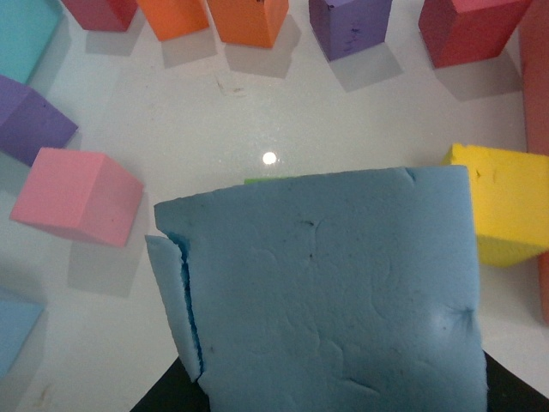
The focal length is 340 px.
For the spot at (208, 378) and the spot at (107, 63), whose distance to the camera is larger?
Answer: The spot at (107, 63)
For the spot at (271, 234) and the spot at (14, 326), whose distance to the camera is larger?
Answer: The spot at (14, 326)
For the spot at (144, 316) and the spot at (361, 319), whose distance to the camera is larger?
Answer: The spot at (144, 316)
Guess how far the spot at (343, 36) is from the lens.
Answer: 321 millimeters
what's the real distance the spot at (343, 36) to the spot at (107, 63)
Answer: 266 millimeters
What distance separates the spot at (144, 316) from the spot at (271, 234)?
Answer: 259 millimeters
